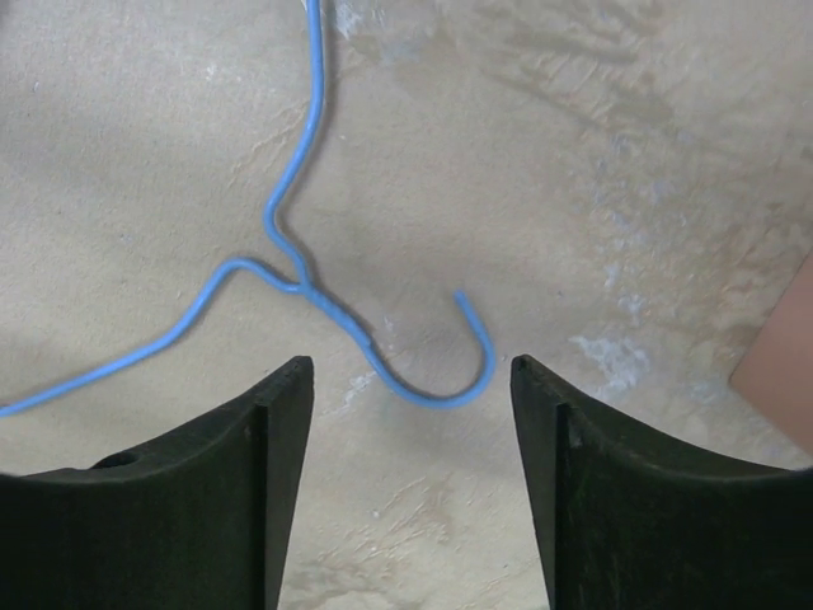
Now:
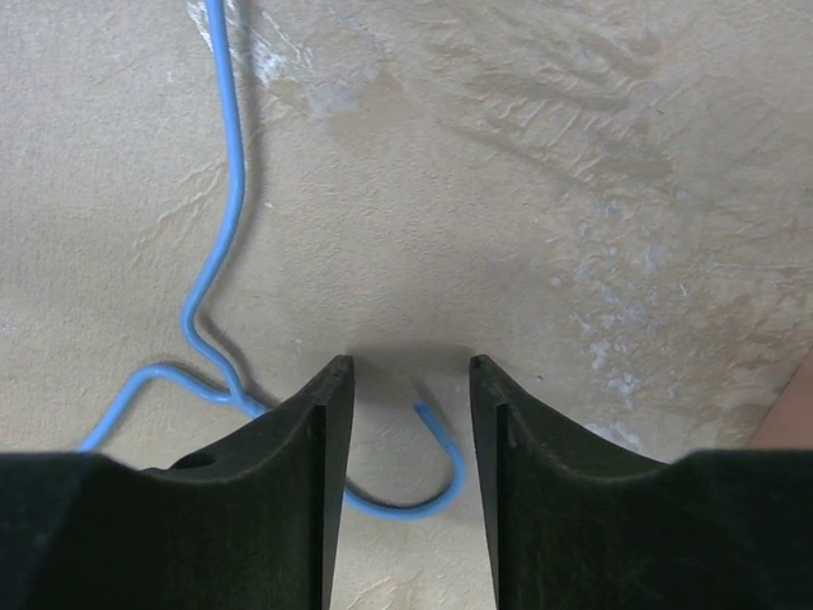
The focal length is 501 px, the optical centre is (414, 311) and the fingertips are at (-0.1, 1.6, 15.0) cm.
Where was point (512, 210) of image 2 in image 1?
[540, 146]
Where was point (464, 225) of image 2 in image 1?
[500, 158]
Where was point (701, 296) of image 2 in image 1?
[698, 225]
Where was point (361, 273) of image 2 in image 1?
[414, 198]
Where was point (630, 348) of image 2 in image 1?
[637, 270]
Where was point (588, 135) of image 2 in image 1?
[604, 84]
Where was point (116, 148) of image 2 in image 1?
[225, 88]
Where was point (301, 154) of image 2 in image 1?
[371, 96]
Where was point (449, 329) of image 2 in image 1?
[485, 248]
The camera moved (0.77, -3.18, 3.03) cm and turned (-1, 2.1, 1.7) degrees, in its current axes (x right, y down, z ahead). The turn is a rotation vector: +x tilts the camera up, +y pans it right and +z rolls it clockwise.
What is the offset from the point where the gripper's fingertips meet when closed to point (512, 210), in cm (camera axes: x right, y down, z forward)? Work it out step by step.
In image 1: (540, 146)
Lens distortion: small
With the camera's turn undone = (540, 146) rotated by (1, -2.1, -1.7) degrees = (516, 134)
Shift in y = 134 - 210 = -76 px
Pixels from centre = 134 - 311 = -177 px
Depth = (focal length * move down - pixels from centre * move ahead) / shift = (501 * (-3.18) - (-177) * 3.03) / (-76) = (-1593.18 - (-536.31)) / (-76) = -1056.87 / (-76) = 13.9 cm
Right of the camera = (x - centre x) * depth / focal length = (512 - 414) * 13.9 / 501 = 2.7 cm
Down from the camera = (y - centre y) * depth / focal length = (210 - 311) * 13.9 / 501 = -2.8 cm
From the fingertips = (right, down, depth) - fingertips = (2.7, -2.8, 13.9) - (-0.1, 1.6, 15.0) = (2.8, -4.4, -1.1) cm
Between the fingers? no
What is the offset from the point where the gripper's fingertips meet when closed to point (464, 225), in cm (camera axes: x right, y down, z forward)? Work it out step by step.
In image 1: (500, 158)
Lens distortion: small
With the camera's turn undone = (500, 158) rotated by (1, -2.1, -1.7) degrees = (477, 147)
Shift in y = 147 - 225 = -78 px
Pixels from centre = 147 - 311 = -164 px
Depth = (focal length * move down - pixels from centre * move ahead) / shift = (501 * (-3.18) - (-164) * 3.03) / (-78) = (-1593.18 - (-496.92)) / (-78) = -1096.26 / (-78) = 14.1 cm
Right of the camera = (x - centre x) * depth / focal length = (464 - 414) * 14.1 / 501 = 1.4 cm
Down from the camera = (y - centre y) * depth / focal length = (225 - 311) * 14.1 / 501 = -2.4 cm
From the fingertips = (right, down, depth) - fingertips = (1.4, -2.4, 14.1) - (-0.1, 1.6, 15.0) = (1.5, -4.0, -0.9) cm
Between the fingers? no
